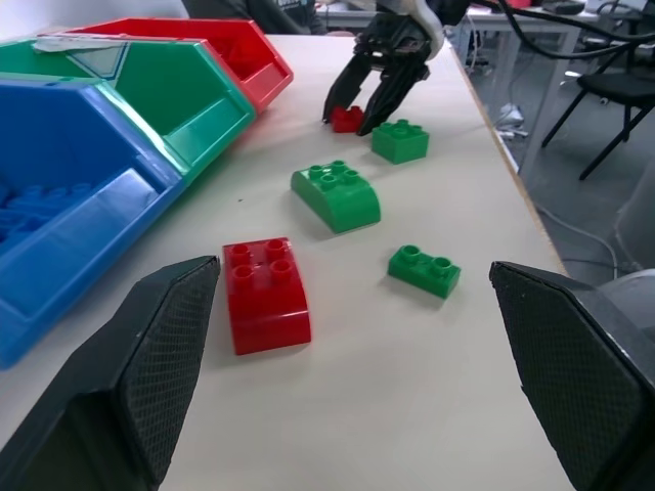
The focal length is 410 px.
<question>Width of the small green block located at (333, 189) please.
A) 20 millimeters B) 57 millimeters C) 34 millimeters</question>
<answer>C</answer>
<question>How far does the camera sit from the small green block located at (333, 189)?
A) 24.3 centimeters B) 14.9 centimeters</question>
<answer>A</answer>
